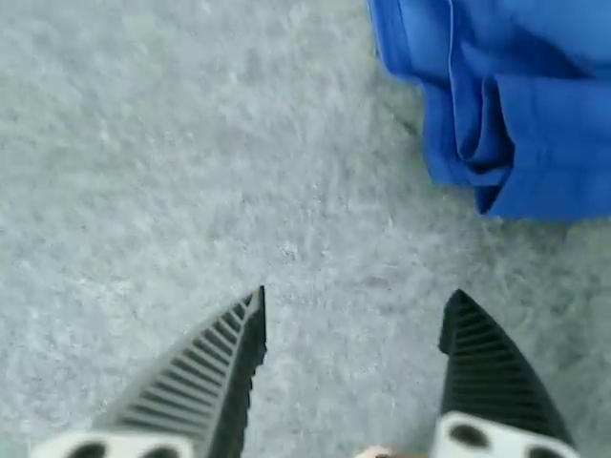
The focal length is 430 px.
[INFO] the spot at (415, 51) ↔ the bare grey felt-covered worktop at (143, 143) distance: 14.5 cm
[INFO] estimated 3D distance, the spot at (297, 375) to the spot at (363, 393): 3.8 cm
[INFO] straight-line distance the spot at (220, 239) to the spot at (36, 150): 10.5 cm
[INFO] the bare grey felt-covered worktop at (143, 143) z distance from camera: 22.7 cm
